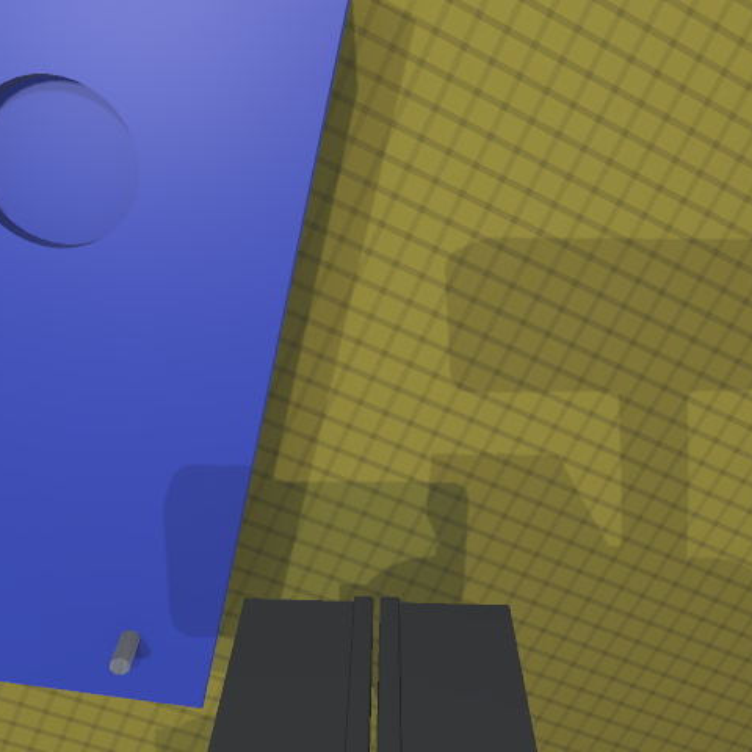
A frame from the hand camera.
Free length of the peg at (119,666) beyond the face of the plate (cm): 1.1 cm
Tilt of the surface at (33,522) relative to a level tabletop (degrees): 0 deg
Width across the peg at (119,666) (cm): 0.5 cm
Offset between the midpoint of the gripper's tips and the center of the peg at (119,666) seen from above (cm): 8.3 cm
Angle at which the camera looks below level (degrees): 71 deg
